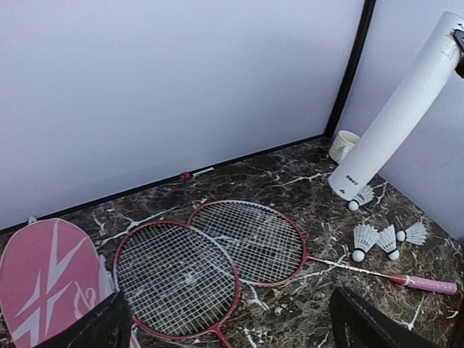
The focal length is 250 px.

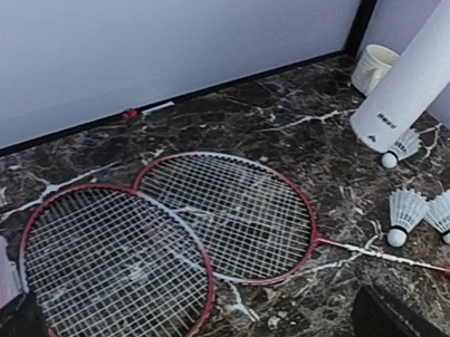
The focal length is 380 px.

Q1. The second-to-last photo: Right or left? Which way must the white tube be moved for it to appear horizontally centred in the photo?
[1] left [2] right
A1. 1

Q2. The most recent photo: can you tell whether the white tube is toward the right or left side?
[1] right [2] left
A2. 1

